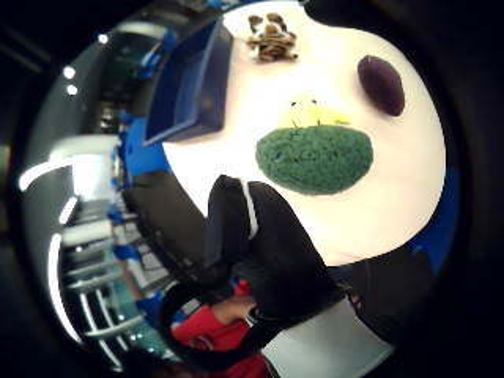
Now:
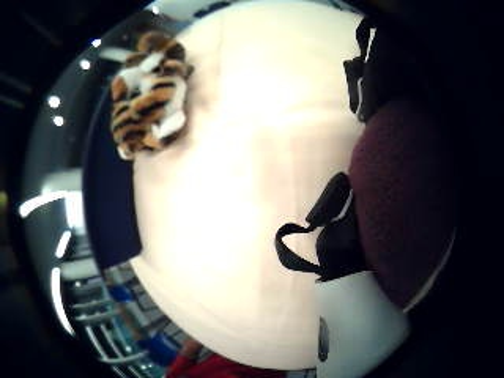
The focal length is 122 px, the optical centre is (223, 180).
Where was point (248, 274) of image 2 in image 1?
[324, 100]
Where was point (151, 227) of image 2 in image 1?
[248, 99]
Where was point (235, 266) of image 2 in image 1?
[317, 98]
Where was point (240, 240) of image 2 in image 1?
[318, 86]
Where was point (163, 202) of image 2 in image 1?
[267, 80]
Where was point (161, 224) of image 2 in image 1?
[263, 92]
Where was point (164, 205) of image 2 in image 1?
[268, 81]
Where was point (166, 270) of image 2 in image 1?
[256, 127]
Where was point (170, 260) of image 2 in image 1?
[267, 113]
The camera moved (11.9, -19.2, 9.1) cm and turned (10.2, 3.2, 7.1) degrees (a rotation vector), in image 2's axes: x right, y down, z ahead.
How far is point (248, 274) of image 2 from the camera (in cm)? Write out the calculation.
Same point in image 1: (324, 100)
Lens distortion: too large to triangulate
Depth ≈ 7.6 cm
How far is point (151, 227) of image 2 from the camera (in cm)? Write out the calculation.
Same point in image 1: (248, 99)
Lens distortion: too large to triangulate
Depth ≈ 14.8 cm
